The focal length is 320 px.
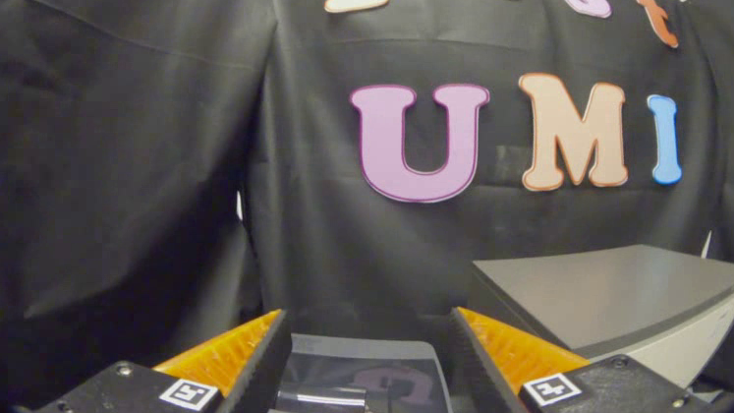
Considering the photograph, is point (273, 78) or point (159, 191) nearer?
point (159, 191)

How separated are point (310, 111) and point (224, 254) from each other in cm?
36.4

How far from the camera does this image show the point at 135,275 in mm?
358

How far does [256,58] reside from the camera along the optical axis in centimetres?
58.1

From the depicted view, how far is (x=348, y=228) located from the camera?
0.622m

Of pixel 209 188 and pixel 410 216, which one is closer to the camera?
pixel 209 188

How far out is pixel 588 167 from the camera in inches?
22.61

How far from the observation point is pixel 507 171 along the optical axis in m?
0.588

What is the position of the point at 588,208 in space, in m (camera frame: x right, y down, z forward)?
(0.477, 0.015, 0.580)

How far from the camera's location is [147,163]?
388mm

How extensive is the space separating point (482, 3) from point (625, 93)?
44.9cm

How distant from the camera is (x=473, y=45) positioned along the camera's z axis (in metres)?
0.585

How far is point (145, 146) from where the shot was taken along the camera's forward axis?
38.4 centimetres

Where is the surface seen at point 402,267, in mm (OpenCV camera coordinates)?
(68, 138, 616)

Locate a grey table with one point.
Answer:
(615, 289)

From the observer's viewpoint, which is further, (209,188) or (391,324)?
(391,324)

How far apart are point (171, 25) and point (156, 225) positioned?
0.389 meters

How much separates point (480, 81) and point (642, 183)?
0.507 meters
